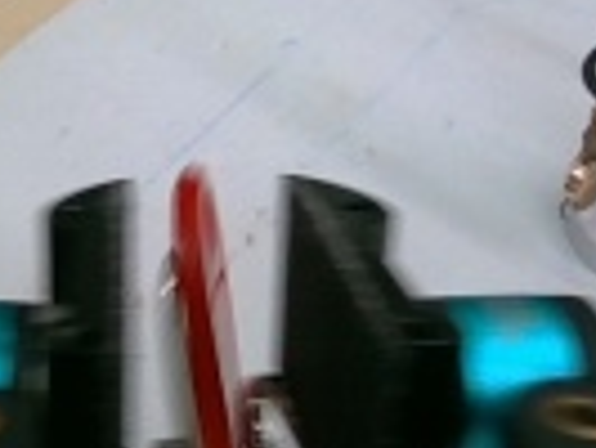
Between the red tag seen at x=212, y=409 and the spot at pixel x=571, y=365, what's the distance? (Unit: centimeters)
4.9 centimeters
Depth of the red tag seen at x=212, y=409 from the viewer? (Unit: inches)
4.8 inches
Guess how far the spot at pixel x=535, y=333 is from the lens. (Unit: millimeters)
89 millimeters
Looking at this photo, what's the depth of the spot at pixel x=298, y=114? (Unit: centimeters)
45.4 centimeters
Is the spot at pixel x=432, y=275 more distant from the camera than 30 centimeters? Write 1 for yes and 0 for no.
1
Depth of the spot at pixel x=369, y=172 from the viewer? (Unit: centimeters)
42.9 centimeters
